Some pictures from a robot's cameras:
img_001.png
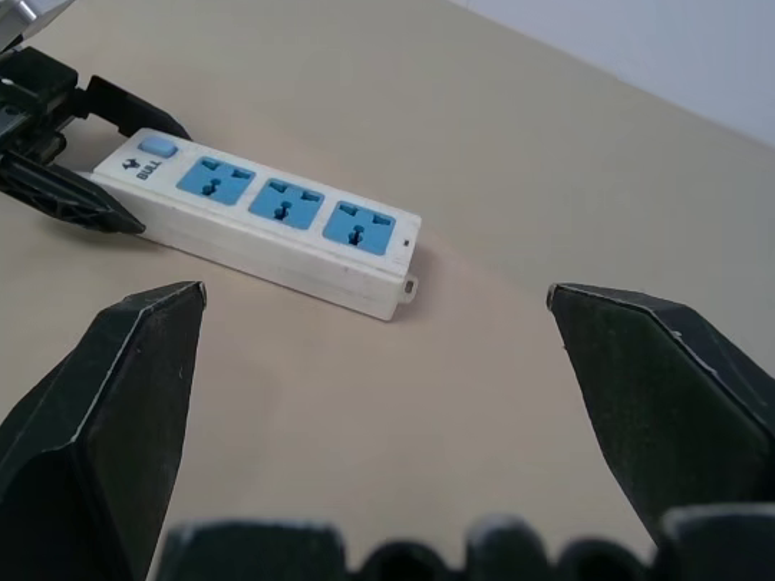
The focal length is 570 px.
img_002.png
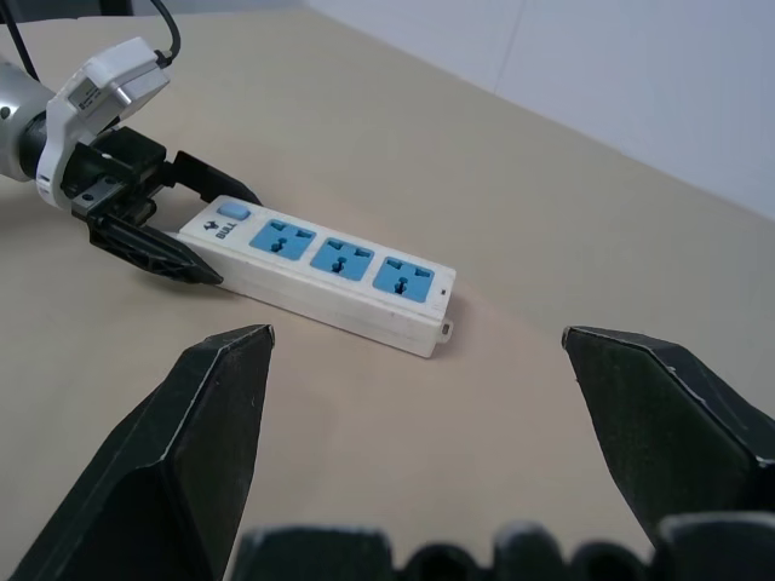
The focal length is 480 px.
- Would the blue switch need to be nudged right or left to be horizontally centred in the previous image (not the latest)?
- right
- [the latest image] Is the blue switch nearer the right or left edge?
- left
